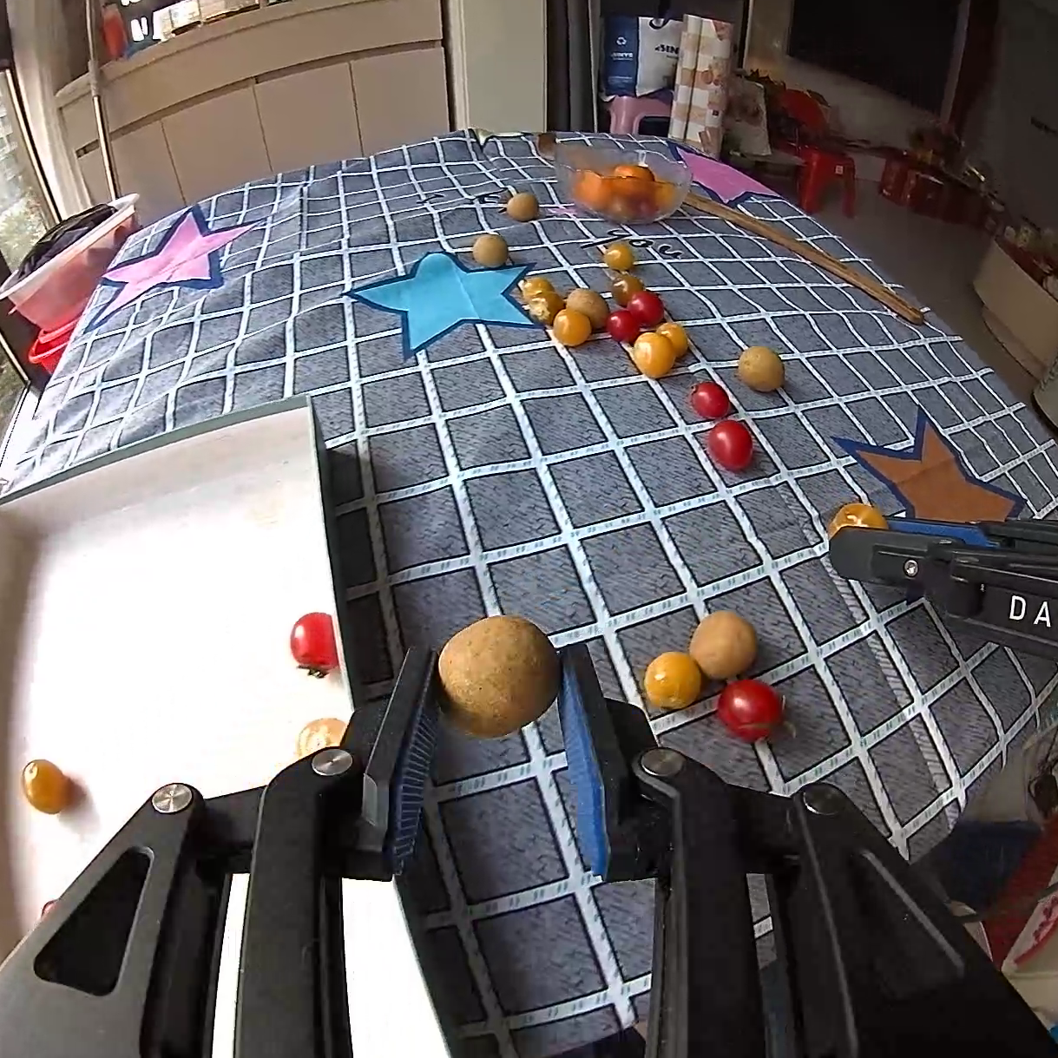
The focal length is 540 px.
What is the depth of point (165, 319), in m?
0.35
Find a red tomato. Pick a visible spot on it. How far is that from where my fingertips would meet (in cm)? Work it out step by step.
Where the fingertips would meet: at (497, 662), depth ≈ 13.1 cm
Red tomato: at (313, 642), depth ≈ 17.6 cm
Ahead = object depth - fingertip depth = 17.6 - 13.1 = 4.5 cm
Right of the fingertips ≈ -6.4 cm
Down from the fingertips ≈ 0.7 cm
Straight-line distance = sqrt(ahead^2 + right^2 + down^2) = sqrt(4.5^2 + (-6.4)^2 + 0.7^2) = 7.9 cm
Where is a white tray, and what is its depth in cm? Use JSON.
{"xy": [147, 538], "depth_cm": 22.1}
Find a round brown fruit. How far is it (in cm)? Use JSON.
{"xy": [498, 674], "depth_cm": 10.6}
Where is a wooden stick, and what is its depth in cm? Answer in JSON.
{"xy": [808, 254], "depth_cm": 38.6}
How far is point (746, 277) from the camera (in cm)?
35.6
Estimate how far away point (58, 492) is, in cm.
21.2
